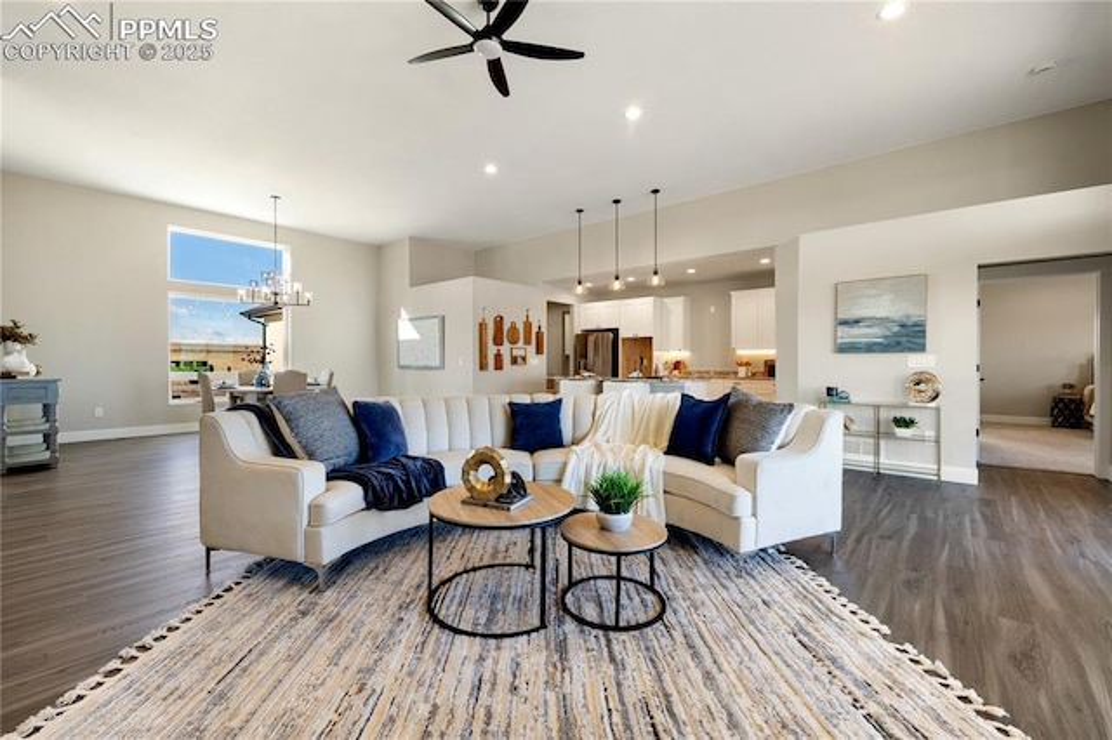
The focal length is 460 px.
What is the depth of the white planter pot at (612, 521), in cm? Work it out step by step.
Edge pixels: (597, 521), (632, 522)
Physical size ~ 16.8 cm
Size in pixels = sqrt((632 - 597)**2 + (522 - 521)**2) = 35 px
Depth = focal length * physical size / size in pixels = 460 * 16.8 / 35 = 220.8 cm
